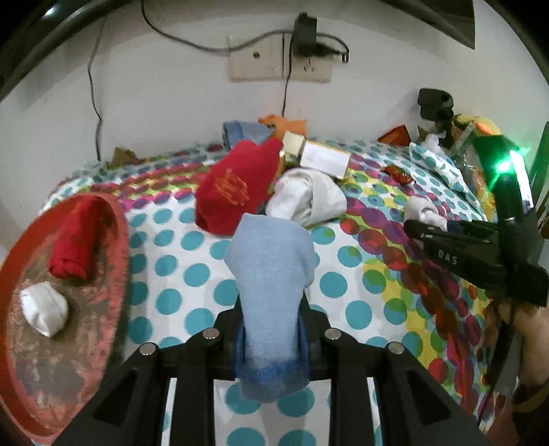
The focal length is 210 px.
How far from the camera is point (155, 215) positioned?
224 millimetres

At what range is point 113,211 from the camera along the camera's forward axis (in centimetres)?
17.4

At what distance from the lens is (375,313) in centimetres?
14.8

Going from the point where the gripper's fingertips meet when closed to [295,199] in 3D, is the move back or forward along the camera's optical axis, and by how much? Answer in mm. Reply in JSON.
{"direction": "forward", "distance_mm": 48}

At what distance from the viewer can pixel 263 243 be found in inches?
4.30

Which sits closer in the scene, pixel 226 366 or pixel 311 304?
pixel 226 366

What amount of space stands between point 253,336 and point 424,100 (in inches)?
18.76

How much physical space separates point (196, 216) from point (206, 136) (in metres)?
0.221

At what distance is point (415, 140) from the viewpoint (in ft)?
1.254

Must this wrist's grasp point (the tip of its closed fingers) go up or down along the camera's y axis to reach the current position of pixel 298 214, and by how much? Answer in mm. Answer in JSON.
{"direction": "up", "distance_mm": 55}

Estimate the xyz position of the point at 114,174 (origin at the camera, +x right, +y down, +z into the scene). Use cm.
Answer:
(-28.6, -11.4, 29.5)

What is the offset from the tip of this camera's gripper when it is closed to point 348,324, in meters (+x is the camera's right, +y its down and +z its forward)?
(0.059, 0.032, 0.014)

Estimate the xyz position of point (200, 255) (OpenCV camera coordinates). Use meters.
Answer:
(-0.066, 0.017, 0.188)

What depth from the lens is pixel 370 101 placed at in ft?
1.033

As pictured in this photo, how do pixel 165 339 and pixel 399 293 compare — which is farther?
pixel 399 293

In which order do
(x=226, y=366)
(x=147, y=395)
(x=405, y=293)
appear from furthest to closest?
(x=405, y=293), (x=226, y=366), (x=147, y=395)

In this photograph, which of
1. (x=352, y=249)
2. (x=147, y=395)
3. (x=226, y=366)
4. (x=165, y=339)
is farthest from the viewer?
(x=352, y=249)

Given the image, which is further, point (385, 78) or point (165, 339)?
point (385, 78)

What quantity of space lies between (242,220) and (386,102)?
1.349ft

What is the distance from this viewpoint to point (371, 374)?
61mm

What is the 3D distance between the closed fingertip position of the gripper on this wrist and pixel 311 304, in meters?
0.045

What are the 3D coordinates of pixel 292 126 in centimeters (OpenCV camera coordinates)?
(3.4, -17.5, 30.3)

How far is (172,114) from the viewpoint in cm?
29.3

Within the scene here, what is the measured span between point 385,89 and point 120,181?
1.692ft

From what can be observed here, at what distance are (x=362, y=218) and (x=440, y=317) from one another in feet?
0.456

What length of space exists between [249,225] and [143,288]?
4.92 inches

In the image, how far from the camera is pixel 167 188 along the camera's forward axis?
0.260 m
